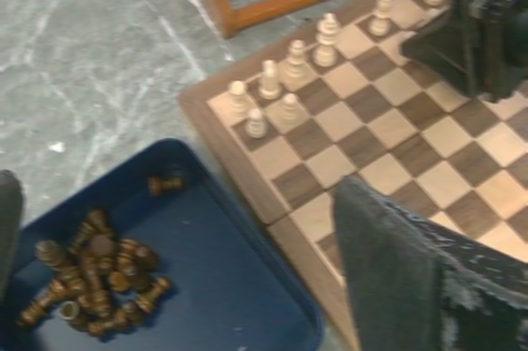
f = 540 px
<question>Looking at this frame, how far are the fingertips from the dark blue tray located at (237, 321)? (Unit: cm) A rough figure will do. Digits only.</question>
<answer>28</answer>
